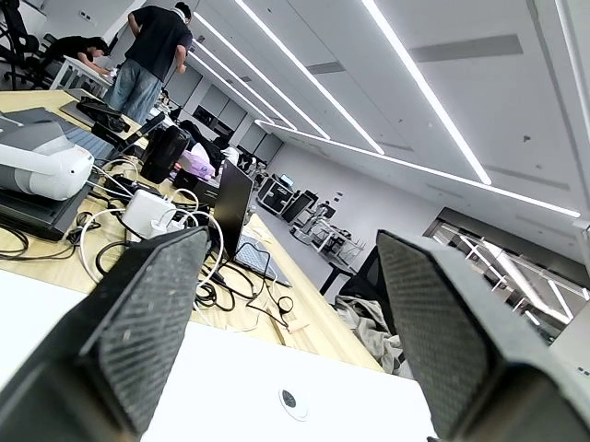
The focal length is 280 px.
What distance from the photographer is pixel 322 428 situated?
420mm

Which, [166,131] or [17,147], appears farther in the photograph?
[166,131]

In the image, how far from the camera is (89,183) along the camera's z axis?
59.2 cm

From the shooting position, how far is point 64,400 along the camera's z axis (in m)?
0.046

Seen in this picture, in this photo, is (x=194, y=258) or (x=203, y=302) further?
(x=203, y=302)

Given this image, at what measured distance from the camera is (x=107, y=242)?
49.2cm

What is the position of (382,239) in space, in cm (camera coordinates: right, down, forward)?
(3.0, 0.4, 9.3)

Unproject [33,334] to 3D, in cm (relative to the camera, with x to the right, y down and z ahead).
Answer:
(-25.3, 10.5, 27.0)

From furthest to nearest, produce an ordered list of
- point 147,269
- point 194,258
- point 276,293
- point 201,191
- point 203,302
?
point 201,191 > point 276,293 > point 203,302 > point 194,258 > point 147,269

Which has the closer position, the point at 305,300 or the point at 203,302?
the point at 203,302

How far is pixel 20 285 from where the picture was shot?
0.306 meters

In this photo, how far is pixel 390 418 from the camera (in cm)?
57.2

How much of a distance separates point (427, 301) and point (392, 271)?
19 millimetres

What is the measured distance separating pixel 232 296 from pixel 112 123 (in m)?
1.021

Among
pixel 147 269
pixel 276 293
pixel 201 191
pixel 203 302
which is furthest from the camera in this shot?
pixel 201 191

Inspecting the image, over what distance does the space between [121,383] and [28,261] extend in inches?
16.80

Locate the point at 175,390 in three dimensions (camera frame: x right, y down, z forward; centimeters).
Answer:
(-13.3, 18.5, 31.8)

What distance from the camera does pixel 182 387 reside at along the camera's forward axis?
1.076ft

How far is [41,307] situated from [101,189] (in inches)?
17.24

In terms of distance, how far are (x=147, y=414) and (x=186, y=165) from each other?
3.670ft

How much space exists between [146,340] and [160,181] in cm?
107.4

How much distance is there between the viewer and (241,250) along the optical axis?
0.877 metres

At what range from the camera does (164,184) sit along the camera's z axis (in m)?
1.043
